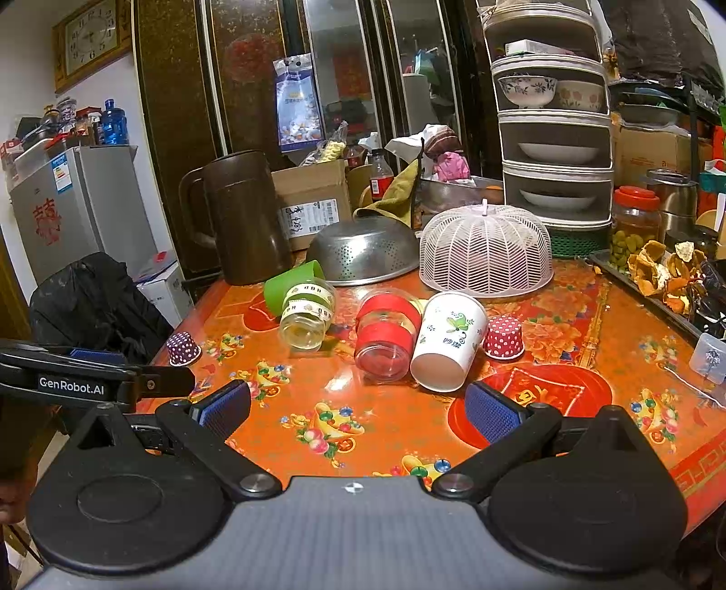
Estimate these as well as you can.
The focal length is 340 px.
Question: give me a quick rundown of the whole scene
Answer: It's a cluttered home dining area with a table under a shiny orange patterned cover. Cups, a brown jug, a metal colander and a white domed food cover sit on it, with a tiered rack of bowls and a dark cabinet behind. A grey fridge and a wall clock are on the left, and a black gripper is in the foreground.

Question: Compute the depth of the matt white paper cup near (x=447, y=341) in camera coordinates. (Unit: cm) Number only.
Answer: 28.1

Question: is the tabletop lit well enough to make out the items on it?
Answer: Yes, the tabletop is bright and the items on it are clear.

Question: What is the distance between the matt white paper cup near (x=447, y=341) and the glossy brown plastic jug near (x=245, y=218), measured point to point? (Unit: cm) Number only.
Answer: 47.2

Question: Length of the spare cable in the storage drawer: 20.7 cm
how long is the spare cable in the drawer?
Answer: 20.7 cm

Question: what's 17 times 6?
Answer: 17 times 6 is 102.

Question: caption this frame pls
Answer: A two-jawed gripper faces a dining table with an orange floral cover, holding cups, a colander, a mesh food cover and other kitchen items.

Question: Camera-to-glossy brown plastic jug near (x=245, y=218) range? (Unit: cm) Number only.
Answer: 60.2

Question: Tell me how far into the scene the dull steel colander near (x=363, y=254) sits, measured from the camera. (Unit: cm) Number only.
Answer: 56.0

